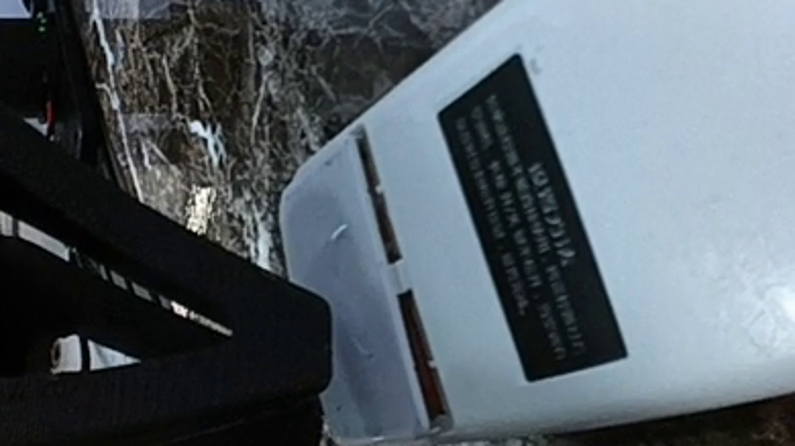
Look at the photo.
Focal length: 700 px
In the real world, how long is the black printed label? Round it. About 4 centimetres.
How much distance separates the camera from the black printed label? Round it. About 8 centimetres.
